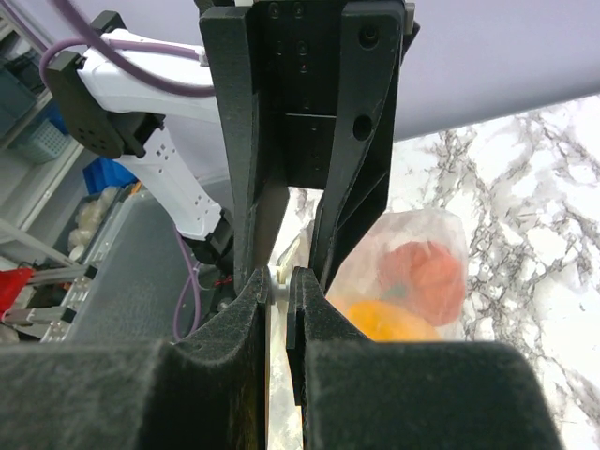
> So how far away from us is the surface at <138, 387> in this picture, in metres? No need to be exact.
Roughly 0.03 metres from the viewpoint.
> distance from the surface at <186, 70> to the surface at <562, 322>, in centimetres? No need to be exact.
The distance is about 48 centimetres.
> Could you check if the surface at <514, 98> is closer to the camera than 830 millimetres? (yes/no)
Yes
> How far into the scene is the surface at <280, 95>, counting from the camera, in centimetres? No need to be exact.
18 centimetres.
